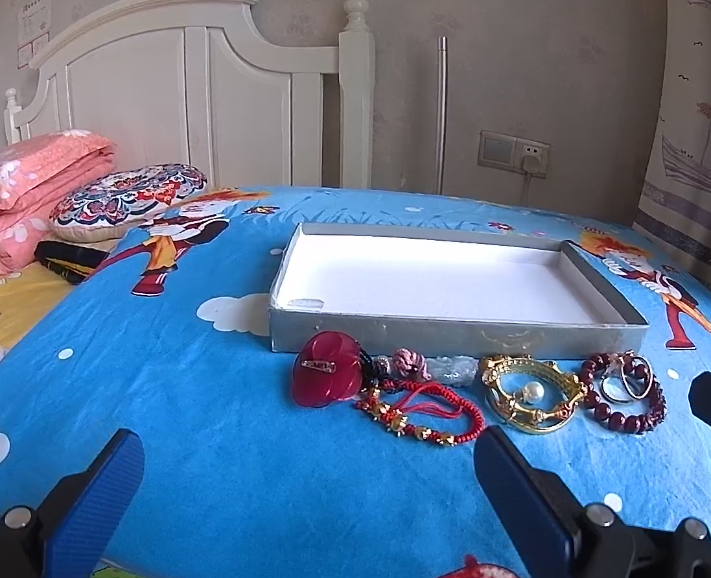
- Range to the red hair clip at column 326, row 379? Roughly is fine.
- 21 cm
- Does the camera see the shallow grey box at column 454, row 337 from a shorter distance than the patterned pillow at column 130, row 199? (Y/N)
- Y
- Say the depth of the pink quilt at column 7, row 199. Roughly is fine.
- 67 cm
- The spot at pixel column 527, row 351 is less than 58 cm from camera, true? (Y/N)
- Y
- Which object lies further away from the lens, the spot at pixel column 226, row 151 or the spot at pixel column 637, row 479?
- the spot at pixel column 226, row 151
